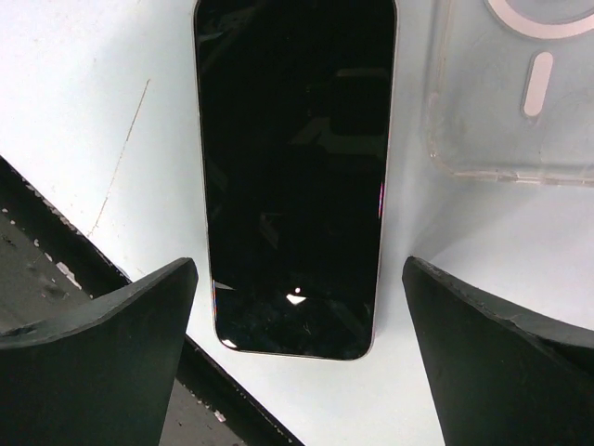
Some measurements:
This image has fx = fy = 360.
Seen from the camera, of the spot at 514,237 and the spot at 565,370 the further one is the spot at 514,237.
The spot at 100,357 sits eight centimetres from the camera.
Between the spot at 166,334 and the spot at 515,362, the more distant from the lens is the spot at 166,334.
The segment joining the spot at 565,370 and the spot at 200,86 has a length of fourteen centimetres.
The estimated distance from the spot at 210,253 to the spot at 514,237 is twelve centimetres.
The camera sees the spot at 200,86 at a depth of fourteen centimetres.
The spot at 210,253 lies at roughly sixteen centimetres from the camera.
